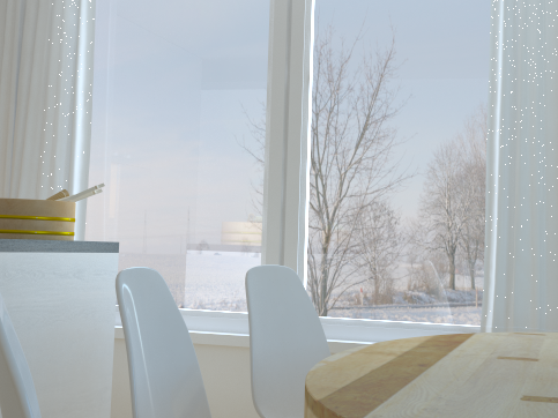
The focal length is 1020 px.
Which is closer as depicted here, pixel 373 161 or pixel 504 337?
pixel 504 337

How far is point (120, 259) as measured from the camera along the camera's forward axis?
16.6ft

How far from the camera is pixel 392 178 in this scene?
4.70 metres

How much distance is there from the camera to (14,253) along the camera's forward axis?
3129 mm

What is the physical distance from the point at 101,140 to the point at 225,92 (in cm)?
70

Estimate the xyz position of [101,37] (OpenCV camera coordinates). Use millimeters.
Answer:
(-909, -875, 5149)

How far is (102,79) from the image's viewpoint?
5.13m

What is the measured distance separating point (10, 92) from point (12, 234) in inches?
69.5

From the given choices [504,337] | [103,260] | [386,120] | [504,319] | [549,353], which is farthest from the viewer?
[386,120]

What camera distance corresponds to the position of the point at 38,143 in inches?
198

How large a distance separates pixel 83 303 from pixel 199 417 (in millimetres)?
1242

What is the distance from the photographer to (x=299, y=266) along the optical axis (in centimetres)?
479

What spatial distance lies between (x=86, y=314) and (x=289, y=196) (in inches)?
57.4

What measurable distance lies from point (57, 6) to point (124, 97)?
1.86ft

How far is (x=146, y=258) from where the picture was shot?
5023 mm

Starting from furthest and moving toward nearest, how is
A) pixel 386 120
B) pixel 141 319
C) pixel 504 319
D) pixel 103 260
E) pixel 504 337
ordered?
pixel 386 120 → pixel 504 319 → pixel 103 260 → pixel 504 337 → pixel 141 319

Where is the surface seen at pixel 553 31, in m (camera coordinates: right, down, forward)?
(1.18, -0.76, 4.35)

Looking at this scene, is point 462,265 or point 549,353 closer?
point 549,353

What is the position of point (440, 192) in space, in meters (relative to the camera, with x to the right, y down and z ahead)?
(0.73, -0.08, 4.64)

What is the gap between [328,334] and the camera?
4723 mm

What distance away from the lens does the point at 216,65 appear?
497 cm

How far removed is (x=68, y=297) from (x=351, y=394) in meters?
1.97

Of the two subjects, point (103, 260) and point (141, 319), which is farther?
point (103, 260)
